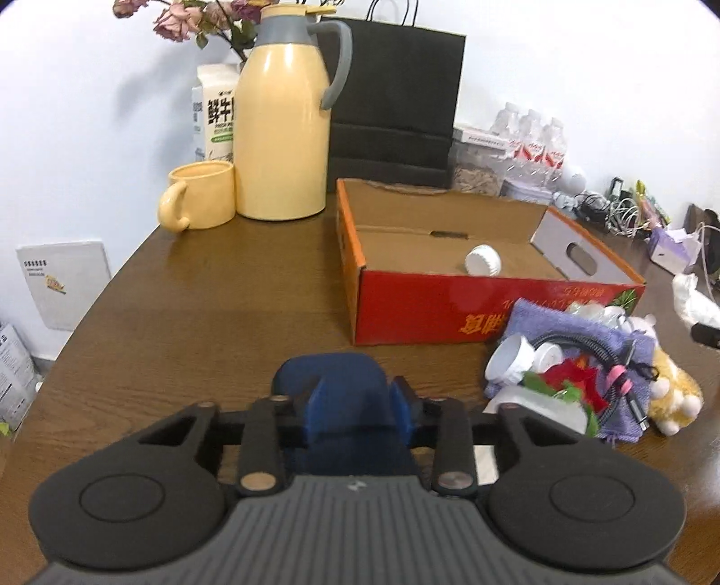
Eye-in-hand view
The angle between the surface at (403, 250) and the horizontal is 2°.
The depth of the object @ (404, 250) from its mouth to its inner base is 7.1 centimeters.
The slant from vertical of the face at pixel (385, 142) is 3°.
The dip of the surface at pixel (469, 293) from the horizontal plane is 87°.
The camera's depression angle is 34°.
